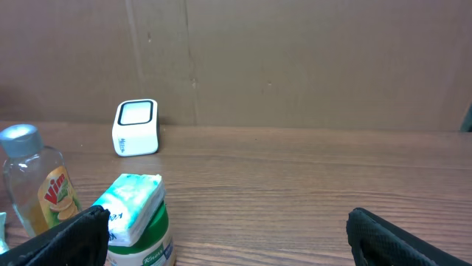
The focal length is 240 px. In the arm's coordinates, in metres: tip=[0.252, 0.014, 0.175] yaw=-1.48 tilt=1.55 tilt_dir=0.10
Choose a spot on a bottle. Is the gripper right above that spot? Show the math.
Bottle: at (38, 185)
Going straight down, the gripper lands: below the image
Gap right in the image: about -0.211 m
Gap up in the image: about 0.131 m
Image right, in the arm's axes = (cos(yaw), sin(yaw)) = (cos(-1.48), sin(-1.48)) = (0.091, -0.996)
Image up, in the arm's axes = (-sin(yaw), cos(yaw)) = (0.996, 0.091)
Move = gap right * image right + gap up * image up = -0.211 * (0.091, -0.996) + 0.131 * (0.996, 0.091) = (0.111, 0.222) m
New position = tip + move = (0.252, 0.014) + (0.111, 0.222) = (0.363, 0.236) m
Distance to move = sqrt(0.111^2 + 0.222^2) = 0.248 m
Lined up (within 0.02 m)? 0.248 >= 0.02, so no
